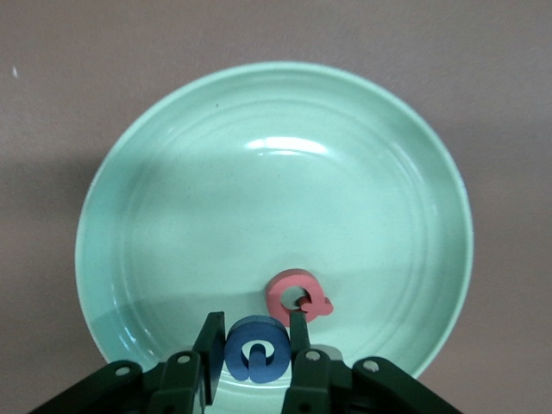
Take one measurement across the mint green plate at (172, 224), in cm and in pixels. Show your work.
True span ≈ 18.8 cm
Opposite edges: (82, 212), (471, 223)
Apparent span = sqrt((471 - 82)^2 + (223 - 212)^2) = 389 px
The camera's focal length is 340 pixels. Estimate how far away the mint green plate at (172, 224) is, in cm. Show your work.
Depth = focal length * true span / apparent span = 340 * 18.8 / 389 = 16.4 cm
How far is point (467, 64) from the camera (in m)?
0.180
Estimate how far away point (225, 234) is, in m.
0.180
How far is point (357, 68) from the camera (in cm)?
17.5
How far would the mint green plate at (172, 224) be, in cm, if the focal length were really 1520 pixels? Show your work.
Depth = focal length * true span / apparent span = 1520 * 18.8 / 389 = 73.5 cm
